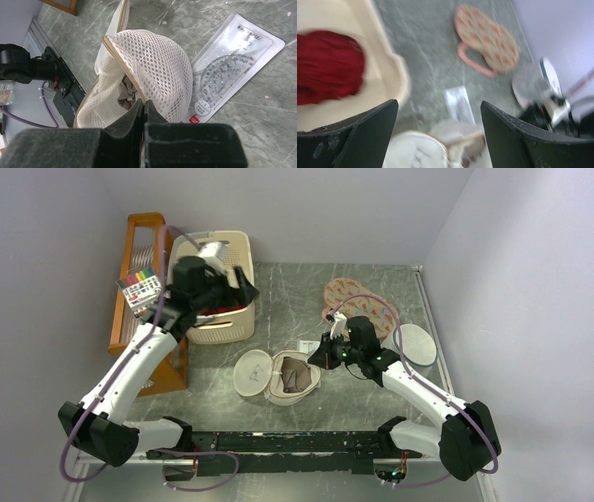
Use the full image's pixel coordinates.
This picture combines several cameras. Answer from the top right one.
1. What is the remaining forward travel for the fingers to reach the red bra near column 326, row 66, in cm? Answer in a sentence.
To be level with the red bra near column 326, row 66, the gripper must still advance 15.4 cm.
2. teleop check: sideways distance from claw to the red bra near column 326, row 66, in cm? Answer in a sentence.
Compared with the fingertips, the red bra near column 326, row 66 sits off to the side by 25.3 cm to the left.
